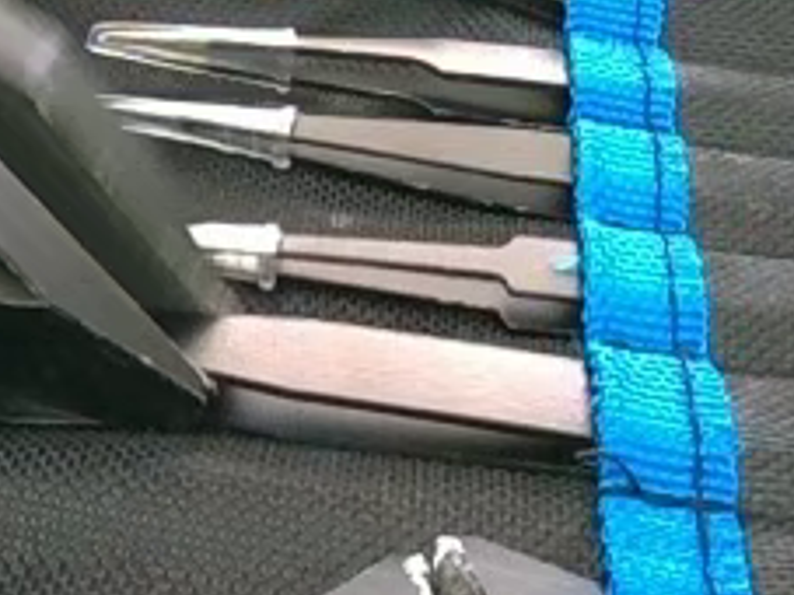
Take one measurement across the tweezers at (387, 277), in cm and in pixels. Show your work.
Actual size ≈ 3.6 cm
Edge pixels: (216, 270), (580, 285)
Size in pixels = sqrt((580 - 216)^2 + (285 - 270)^2) = 364 px
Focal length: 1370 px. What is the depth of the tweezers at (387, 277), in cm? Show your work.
Depth = focal length * actual size / size in pixels = 1370 * 3.6 / 364 = 13.5 cm
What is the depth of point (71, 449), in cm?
12.7
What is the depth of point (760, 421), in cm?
12.5
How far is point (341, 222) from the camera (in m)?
0.156
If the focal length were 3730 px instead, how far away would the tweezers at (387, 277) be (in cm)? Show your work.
Depth = focal length * actual size / size in pixels = 3730 * 3.6 / 364 = 36.9 cm
